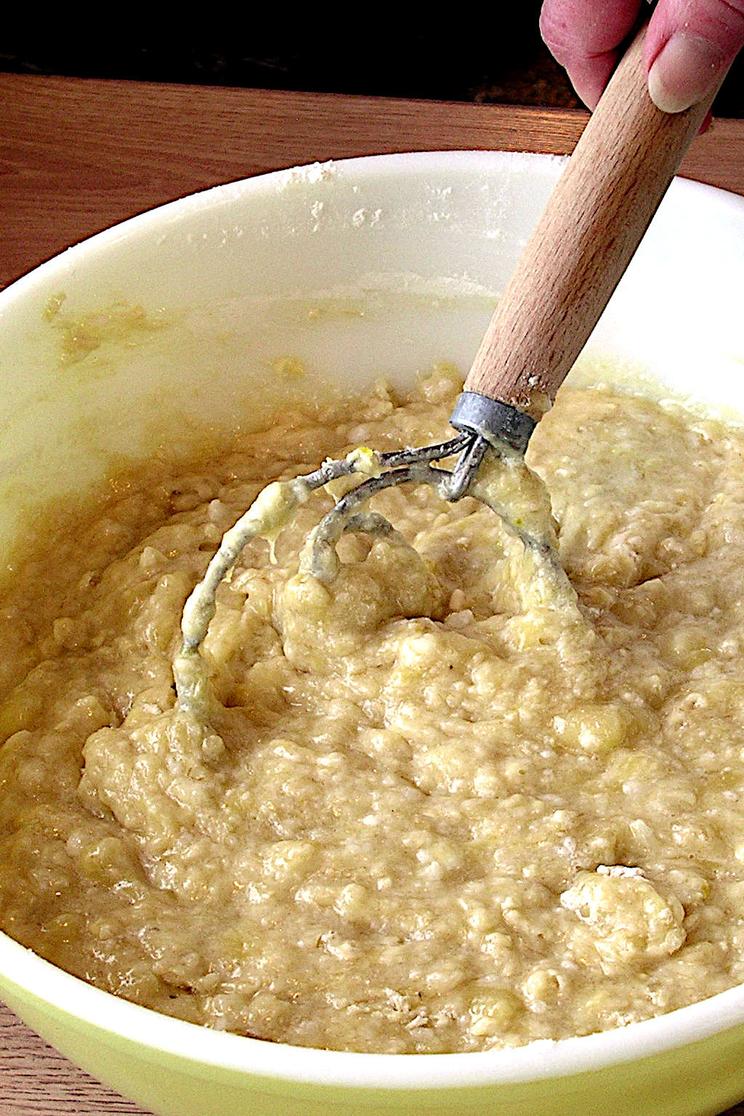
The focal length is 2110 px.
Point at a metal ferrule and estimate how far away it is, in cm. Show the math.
Pixel: (492, 421)
Edges: (455, 405), (529, 435)
Apparent size = √((529 - 455)² + (435 - 405)²) = 80 px
Actual size ≈ 2.4 cm
Depth = focal length × actual size / apparent size = 2110 × 2.4 / 80 = 63.3 cm
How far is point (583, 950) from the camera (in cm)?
58.7
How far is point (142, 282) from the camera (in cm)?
74.6
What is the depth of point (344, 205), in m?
0.765
